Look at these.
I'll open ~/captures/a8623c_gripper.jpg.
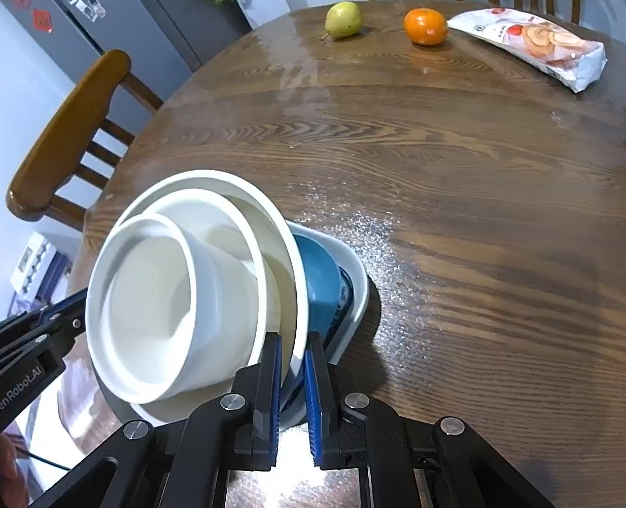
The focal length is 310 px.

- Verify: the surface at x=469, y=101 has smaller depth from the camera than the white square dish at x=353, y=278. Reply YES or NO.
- NO
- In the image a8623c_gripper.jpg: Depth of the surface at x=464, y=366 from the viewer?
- 176 mm
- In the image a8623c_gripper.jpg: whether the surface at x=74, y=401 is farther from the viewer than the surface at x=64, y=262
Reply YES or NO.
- NO
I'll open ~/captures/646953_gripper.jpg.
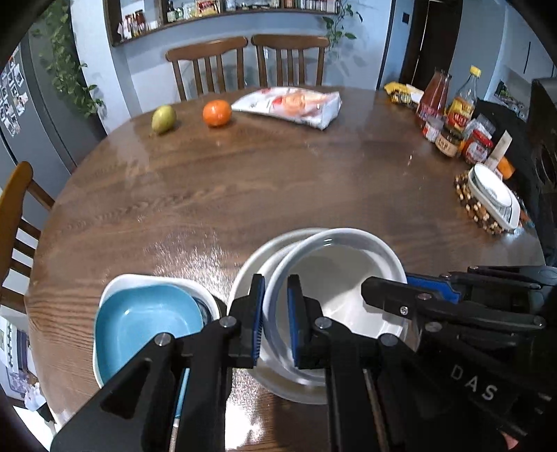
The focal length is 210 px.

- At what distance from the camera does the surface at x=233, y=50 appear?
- 870 mm
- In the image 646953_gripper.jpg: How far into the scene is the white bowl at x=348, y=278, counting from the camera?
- 138 mm
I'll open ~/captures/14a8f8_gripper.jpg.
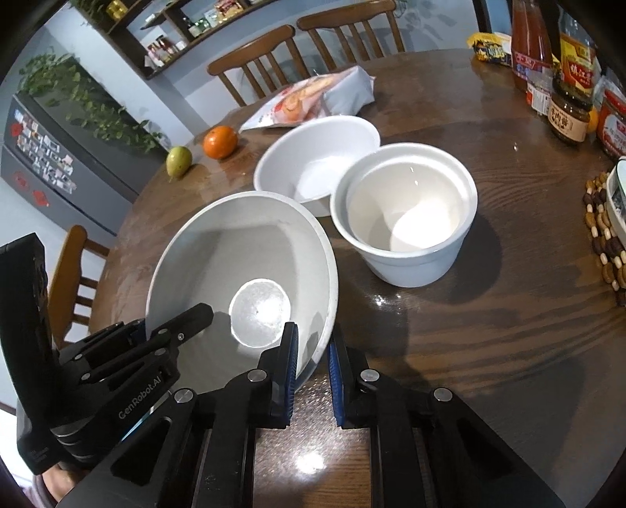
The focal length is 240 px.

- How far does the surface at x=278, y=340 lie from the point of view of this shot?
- 163 mm
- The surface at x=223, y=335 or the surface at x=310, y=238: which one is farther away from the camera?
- The surface at x=223, y=335
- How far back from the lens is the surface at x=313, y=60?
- 875 mm
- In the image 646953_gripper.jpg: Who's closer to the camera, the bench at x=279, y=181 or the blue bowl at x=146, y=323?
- The blue bowl
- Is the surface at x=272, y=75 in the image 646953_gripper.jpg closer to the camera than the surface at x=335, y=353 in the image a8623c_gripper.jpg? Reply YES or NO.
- NO
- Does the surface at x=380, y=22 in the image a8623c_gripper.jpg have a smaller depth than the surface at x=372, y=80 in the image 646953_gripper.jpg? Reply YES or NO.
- YES
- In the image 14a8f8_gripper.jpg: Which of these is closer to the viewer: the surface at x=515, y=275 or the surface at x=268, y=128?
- The surface at x=515, y=275
